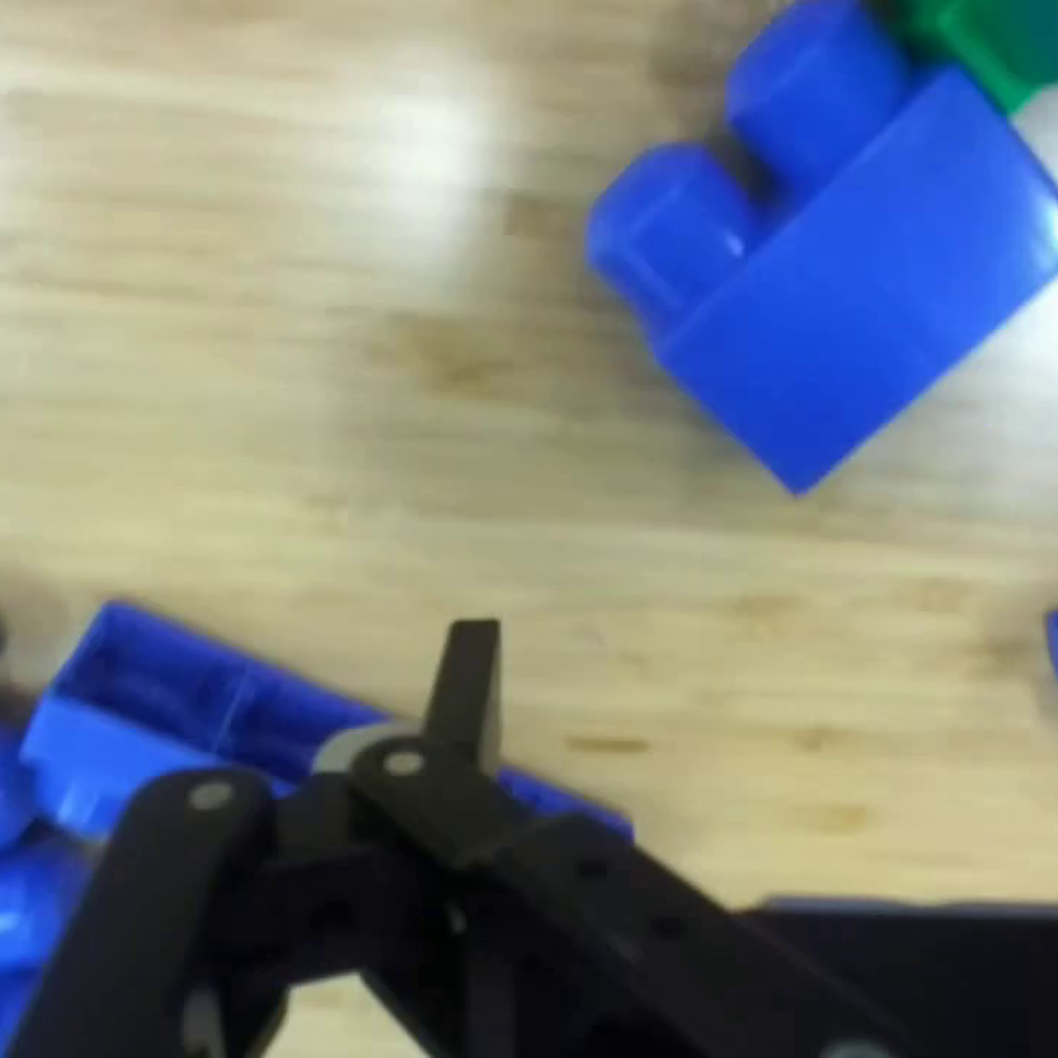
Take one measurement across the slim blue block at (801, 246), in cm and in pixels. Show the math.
Real size ~ 5.9 cm
Endpoints: (664, 367), (979, 92)
Apparent size = sqrt((979 - 664)**2 + (367 - 92)**2) = 418 px
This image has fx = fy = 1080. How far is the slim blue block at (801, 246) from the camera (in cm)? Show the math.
Distance from the camera = focal length * real size / apparent size = 1080 * 5.9 / 418 = 15.2 cm
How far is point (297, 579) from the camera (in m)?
0.224
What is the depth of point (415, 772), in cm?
11.2
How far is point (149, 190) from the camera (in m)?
0.189
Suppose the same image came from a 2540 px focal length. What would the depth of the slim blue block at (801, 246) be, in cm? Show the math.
Distance from the camera = focal length * real size / apparent size = 2540 * 5.9 / 418 = 35.9 cm
